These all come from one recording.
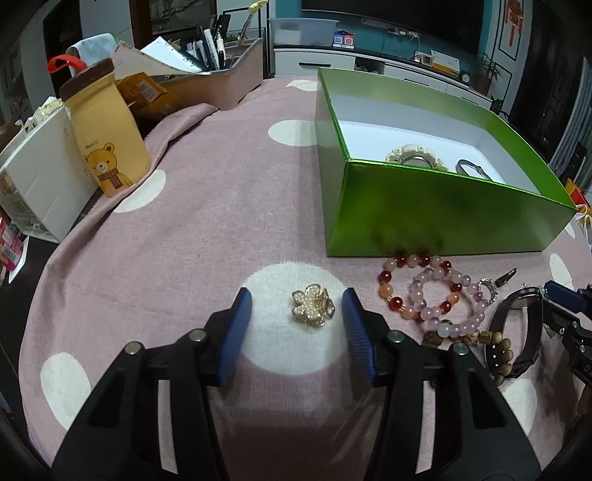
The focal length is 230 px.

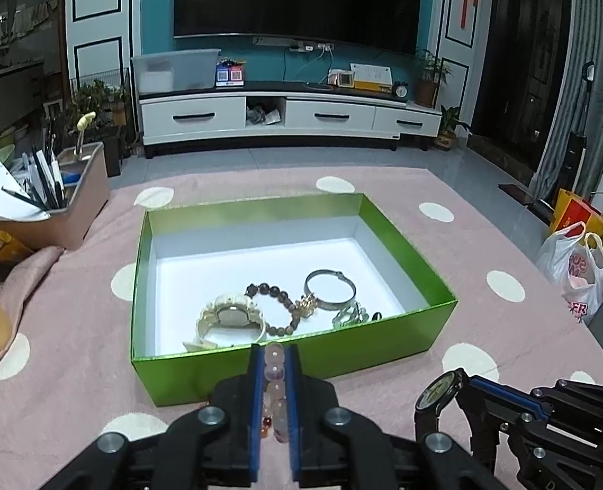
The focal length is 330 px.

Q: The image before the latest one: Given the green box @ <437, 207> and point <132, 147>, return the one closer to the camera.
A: The green box @ <437, 207> is the nearer one.
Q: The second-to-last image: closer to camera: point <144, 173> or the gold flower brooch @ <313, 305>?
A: The gold flower brooch @ <313, 305> is the nearer one.
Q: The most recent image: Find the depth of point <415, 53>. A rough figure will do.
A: About 2.04 m from the camera.
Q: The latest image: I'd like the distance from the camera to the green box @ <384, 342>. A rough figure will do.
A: Depth: 0.26 m.
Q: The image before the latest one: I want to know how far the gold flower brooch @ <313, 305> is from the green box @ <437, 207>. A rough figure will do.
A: About 0.09 m.
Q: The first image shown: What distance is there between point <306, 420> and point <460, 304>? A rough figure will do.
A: It's about 0.12 m.
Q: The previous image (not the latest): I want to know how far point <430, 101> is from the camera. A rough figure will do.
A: 0.22 m.
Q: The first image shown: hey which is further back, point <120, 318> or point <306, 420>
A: Point <120, 318>.
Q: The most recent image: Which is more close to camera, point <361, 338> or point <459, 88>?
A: Going with point <361, 338>.
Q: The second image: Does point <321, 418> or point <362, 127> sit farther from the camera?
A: Looks like point <362, 127>.
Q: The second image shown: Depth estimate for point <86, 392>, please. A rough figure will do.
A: Somewhere near 0.22 m.
